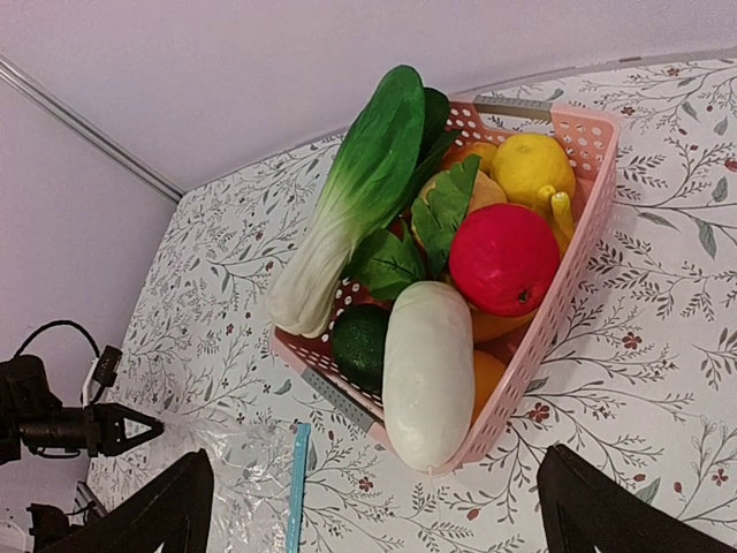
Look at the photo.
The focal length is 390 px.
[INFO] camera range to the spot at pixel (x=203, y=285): 0.62 meters
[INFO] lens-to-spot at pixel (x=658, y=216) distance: 0.27 meters
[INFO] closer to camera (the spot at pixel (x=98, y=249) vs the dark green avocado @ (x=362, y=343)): The dark green avocado @ (x=362, y=343)
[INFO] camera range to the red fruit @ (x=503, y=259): 0.23 meters
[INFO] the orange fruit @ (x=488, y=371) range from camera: 0.24 meters
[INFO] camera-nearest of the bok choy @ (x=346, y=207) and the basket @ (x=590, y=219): The basket
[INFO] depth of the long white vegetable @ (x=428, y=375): 0.21 meters
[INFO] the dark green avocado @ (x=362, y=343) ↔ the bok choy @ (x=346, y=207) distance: 0.11 meters
